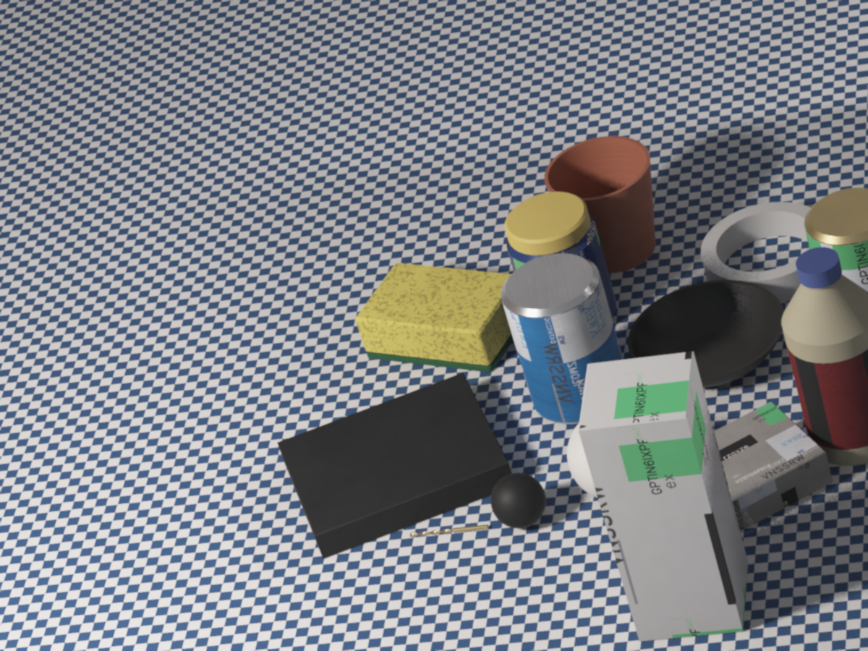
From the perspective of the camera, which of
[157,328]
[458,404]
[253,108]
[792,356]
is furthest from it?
[253,108]

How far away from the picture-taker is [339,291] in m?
2.686

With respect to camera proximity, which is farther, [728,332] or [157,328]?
[157,328]

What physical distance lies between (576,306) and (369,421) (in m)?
0.197

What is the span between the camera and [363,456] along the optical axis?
2.470 metres

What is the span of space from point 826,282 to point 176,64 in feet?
3.038

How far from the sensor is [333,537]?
2.415 m

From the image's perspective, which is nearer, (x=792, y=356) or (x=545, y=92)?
(x=792, y=356)

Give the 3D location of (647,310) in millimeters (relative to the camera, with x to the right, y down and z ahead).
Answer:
(161, -11, 2514)

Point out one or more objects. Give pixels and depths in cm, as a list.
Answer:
- box (769,464): 233.8 cm

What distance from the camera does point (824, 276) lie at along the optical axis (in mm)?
2284

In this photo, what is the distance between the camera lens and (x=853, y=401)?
2.325 m

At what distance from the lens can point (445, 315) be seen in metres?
2.554

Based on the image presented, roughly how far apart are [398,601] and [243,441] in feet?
0.829

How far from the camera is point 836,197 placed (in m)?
2.409

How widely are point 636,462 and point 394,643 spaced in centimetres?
26.4

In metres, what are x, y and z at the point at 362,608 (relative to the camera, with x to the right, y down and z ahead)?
(-0.051, 0.202, 2.370)

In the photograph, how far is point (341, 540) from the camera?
7.936 feet
